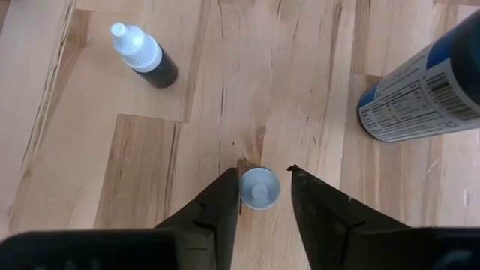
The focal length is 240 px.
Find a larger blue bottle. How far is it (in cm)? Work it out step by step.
Position in the image: (420, 89)
Edges: (412, 56), (465, 130)
Span in the image = √((465 − 412)² + (130 − 56)²) = 91 px
Real span ≈ 3.2 cm
Distance = focal length × real span ÷ span in the image = 240 × 3.2 ÷ 91 = 8.4 cm
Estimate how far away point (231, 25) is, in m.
0.147
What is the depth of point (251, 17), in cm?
14.7
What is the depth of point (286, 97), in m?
0.139
